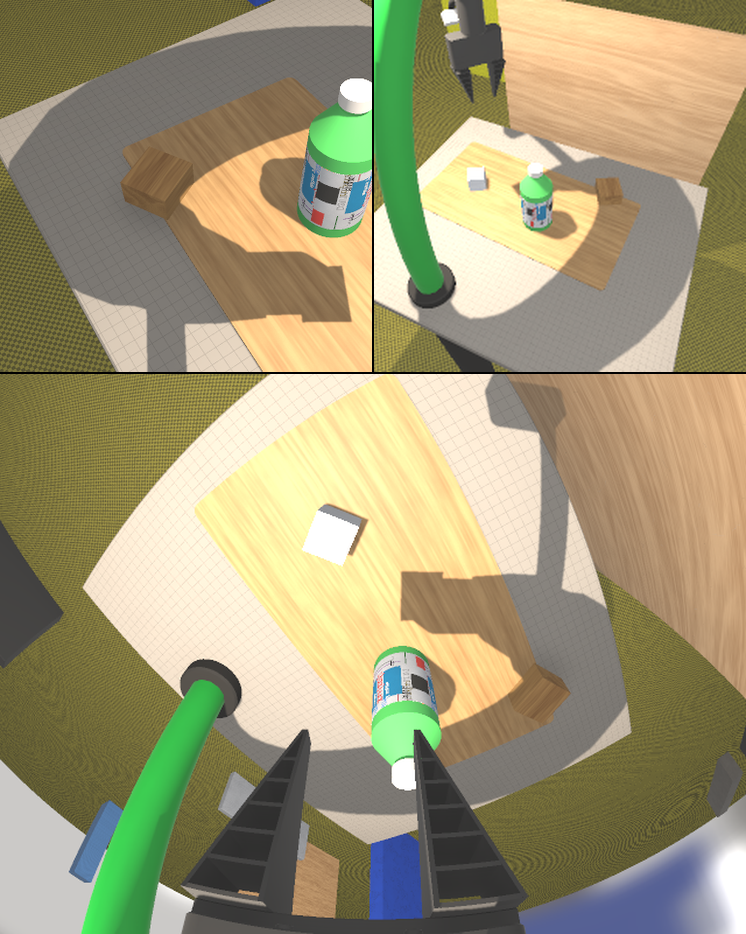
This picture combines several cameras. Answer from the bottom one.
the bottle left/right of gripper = right
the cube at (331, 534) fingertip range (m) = 0.225
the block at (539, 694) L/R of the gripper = right
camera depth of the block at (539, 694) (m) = 0.424
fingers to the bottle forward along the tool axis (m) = 0.141
